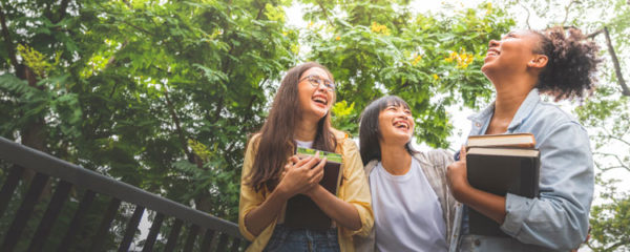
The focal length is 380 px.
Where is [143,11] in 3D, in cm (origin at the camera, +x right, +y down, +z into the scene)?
(-181, -121, 404)

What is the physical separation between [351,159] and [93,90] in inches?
148

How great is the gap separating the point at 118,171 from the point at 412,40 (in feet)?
12.4

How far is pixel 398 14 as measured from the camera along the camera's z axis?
5789mm

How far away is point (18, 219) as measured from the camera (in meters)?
1.42

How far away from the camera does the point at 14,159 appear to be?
4.41 feet

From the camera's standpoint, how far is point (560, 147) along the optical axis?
4.26 feet

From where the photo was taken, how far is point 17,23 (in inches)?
167

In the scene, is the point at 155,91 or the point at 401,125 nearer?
the point at 401,125

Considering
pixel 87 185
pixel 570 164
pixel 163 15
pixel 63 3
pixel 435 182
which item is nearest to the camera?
pixel 570 164

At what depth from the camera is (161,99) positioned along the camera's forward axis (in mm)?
4957

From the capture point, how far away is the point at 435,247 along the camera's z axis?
181 cm

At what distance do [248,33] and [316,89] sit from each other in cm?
253

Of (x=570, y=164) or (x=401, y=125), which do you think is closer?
(x=570, y=164)

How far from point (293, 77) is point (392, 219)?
2.98 feet

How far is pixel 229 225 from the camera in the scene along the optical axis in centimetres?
284

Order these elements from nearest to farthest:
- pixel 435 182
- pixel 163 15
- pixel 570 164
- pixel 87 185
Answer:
pixel 570 164, pixel 87 185, pixel 435 182, pixel 163 15

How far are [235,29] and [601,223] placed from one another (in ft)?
42.8

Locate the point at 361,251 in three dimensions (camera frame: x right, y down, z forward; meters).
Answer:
(0.22, 0.59, 1.80)

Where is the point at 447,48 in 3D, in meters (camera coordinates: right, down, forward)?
(1.76, -1.02, 5.09)

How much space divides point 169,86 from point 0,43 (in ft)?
6.69

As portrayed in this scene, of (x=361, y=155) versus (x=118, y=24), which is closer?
(x=361, y=155)

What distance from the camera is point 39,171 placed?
1446 millimetres
